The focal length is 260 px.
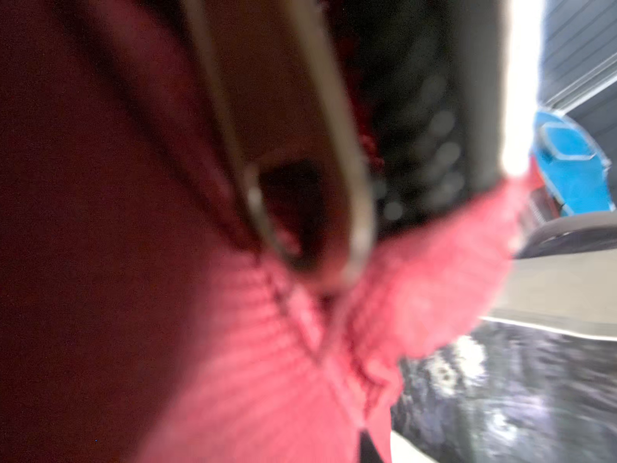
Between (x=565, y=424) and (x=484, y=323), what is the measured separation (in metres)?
0.07

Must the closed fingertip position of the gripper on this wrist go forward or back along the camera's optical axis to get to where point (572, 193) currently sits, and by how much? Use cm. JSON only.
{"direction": "forward", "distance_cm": 41.4}

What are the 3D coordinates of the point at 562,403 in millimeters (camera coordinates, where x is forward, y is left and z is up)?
(193, -181, -115)

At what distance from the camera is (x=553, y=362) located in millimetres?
195

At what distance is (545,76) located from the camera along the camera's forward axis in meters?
0.59

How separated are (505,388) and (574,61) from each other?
0.71m

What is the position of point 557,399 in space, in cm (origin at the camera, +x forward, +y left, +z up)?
(19.5, -17.9, -11.3)

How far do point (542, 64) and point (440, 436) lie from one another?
68.5 cm

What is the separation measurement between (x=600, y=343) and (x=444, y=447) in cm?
16.6

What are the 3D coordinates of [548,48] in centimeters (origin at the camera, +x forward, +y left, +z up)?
(51.5, -45.7, 32.8)

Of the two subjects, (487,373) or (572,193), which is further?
(572,193)

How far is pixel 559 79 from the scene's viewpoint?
620mm

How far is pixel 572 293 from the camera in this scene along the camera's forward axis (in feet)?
0.65

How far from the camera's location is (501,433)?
21.8 cm

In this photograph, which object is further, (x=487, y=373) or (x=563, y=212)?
(x=563, y=212)

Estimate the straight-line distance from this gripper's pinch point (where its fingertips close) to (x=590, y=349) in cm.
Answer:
21.1

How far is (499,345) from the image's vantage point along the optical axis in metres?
0.22

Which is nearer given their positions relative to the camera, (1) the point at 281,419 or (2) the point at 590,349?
(1) the point at 281,419

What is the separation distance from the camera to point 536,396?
203 mm

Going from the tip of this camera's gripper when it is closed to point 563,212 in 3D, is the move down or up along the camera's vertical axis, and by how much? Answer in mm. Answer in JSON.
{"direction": "up", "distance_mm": 83}

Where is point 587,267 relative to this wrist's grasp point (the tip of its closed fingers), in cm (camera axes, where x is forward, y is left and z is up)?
(12.1, -22.5, 2.3)

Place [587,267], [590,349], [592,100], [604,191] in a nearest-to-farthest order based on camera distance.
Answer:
[590,349], [587,267], [604,191], [592,100]

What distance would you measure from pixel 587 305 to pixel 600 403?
6.0 cm

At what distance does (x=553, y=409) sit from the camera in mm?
196

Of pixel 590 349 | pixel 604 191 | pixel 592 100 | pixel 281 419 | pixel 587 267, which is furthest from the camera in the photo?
pixel 592 100

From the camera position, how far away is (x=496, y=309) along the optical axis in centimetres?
21.3

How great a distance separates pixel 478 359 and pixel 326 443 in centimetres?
22.7
